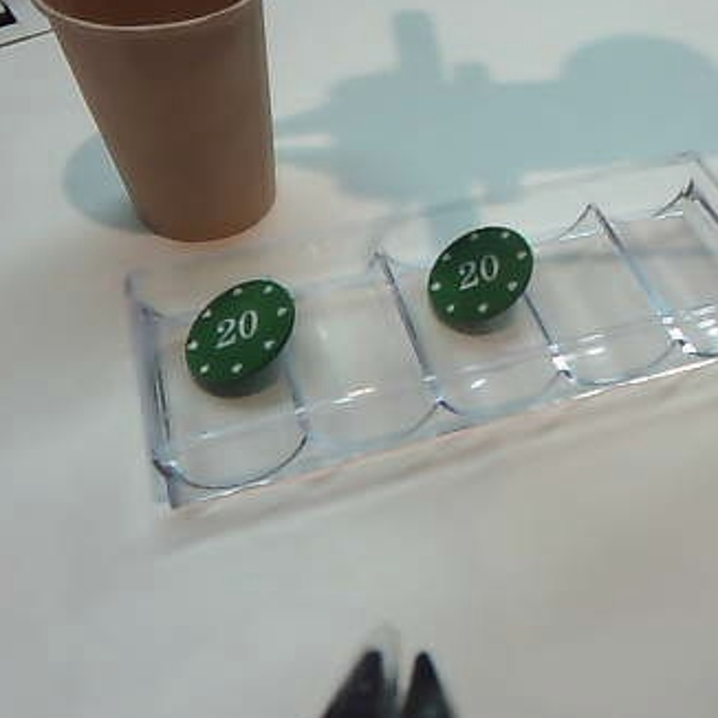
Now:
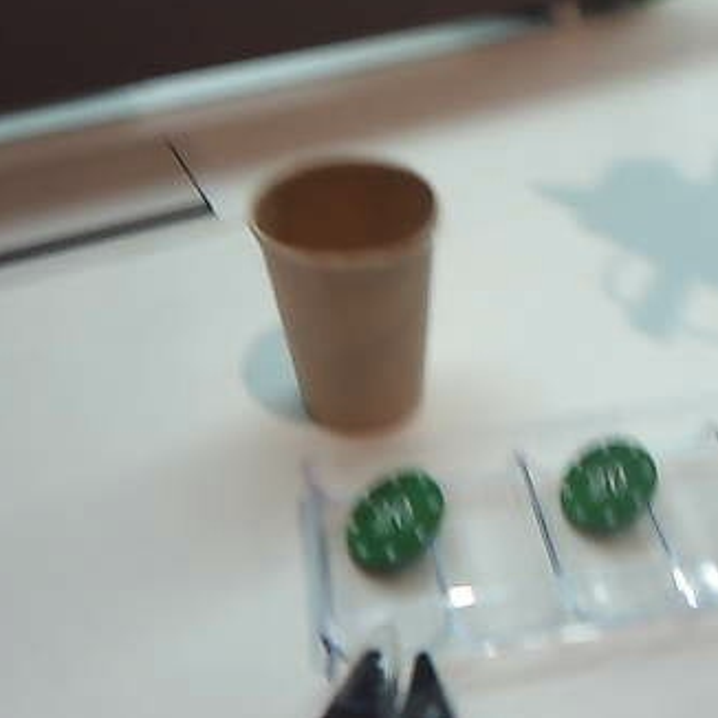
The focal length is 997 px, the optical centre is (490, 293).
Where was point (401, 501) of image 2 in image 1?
[245, 309]
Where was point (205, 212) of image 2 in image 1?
[8, 21]
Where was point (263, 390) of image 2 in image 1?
[89, 203]
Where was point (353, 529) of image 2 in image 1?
[191, 345]
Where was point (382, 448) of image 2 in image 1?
[222, 255]
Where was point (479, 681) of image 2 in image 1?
[344, 486]
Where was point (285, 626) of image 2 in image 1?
[120, 453]
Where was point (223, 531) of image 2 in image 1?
[43, 360]
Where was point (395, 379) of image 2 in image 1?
[231, 178]
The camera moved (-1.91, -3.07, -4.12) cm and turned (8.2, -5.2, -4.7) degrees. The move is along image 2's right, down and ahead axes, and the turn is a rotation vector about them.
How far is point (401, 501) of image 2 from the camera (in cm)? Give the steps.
Same point in image 1: (245, 309)
Lens distortion: small
Without the rotation = (245, 309) rotated by (-8.2, 5.2, 4.7) degrees = (331, 435)
Shift in x = 331 − 401 = -70 px
Pixels from centre = 331 − 490 = -159 px
Depth = (focal length × move right − pixels from centre × move ahead) ÷ shift = (997 × (-1.91) − (-159) × (-4.12)) ÷ (-70) = (-1904.27 − 655.08) ÷ (-70) = -2559.35 ÷ (-70) = 36.6 cm
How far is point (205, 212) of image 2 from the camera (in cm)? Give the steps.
Same point in image 1: (8, 21)
Lens distortion: small
Without the rotation = (8, 21) rotated by (-8.2, 5.2, 4.7) degrees = (144, 144)
Shift in y = 144 − 212 = -68 px
Pixels from centre = 144 − 293 = -149 px
Depth = (focal length × move down − pixels from centre × move ahead) ÷ shift = (997 × (-3.07) − (-149) × (-4.12)) ÷ (-68) = (-3060.79 − 613.88) ÷ (-68) = -3674.67 ÷ (-68) = 54.0 cm
